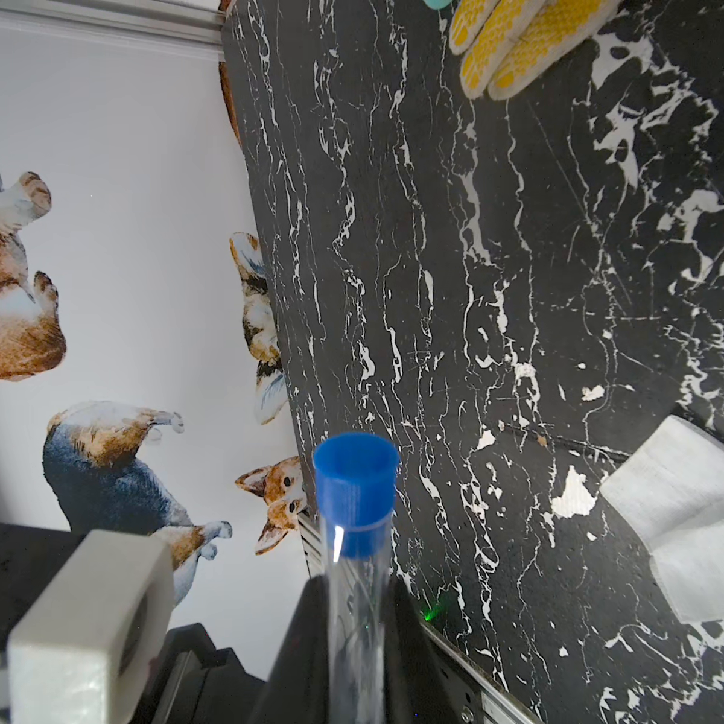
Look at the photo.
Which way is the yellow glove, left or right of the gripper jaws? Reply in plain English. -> Right, judging by the image.
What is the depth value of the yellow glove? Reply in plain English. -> 22.5 cm from the camera.
